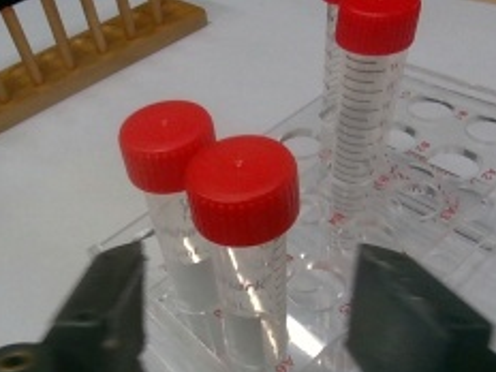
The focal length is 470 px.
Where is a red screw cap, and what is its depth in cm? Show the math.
Location: (377, 20)
Edge pixels: (336, 26), (415, 26)
Span in the image = 415 - 336 = 79 px
Actual span ≈ 2.0 cm
Depth = focal length * actual span / span in the image = 470 * 2.0 / 79 = 11.9 cm
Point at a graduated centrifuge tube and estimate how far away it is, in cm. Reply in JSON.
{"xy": [242, 172], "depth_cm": 8.4}
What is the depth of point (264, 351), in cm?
11.7
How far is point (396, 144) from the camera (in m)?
0.17
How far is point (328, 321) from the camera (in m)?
0.13
